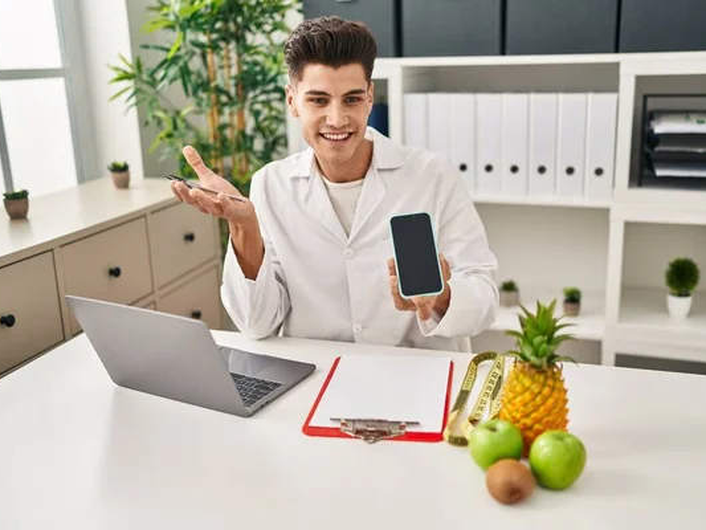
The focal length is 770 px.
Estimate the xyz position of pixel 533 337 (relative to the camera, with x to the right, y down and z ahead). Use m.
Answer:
(0.26, 0.10, 1.09)

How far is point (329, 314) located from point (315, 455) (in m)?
0.61

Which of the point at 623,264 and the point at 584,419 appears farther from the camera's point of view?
the point at 623,264

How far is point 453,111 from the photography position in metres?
2.58

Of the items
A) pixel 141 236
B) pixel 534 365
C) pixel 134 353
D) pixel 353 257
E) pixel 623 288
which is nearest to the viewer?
pixel 534 365

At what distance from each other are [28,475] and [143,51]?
7.30 ft

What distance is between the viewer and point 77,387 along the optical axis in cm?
144

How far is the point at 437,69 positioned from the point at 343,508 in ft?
6.96

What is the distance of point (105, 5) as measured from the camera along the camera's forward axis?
114 inches

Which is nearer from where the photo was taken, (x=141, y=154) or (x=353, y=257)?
(x=353, y=257)

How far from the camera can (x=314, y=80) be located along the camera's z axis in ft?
5.37

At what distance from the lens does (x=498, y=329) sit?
271cm

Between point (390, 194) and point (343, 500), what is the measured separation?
875 mm

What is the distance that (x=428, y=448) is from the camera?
3.85 ft

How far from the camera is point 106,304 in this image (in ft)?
4.33

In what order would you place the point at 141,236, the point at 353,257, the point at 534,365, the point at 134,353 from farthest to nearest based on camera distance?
the point at 141,236, the point at 353,257, the point at 134,353, the point at 534,365

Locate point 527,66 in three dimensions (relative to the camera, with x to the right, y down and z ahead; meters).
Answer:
(0.62, -0.71, 2.72)

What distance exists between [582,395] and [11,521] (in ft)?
2.98

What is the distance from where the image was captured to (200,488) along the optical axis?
109 centimetres

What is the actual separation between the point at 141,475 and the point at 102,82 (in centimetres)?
220

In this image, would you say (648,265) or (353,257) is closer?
(353,257)

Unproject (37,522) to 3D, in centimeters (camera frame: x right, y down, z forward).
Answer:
(-43, 35, 104)

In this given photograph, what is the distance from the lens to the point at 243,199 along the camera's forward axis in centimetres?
151
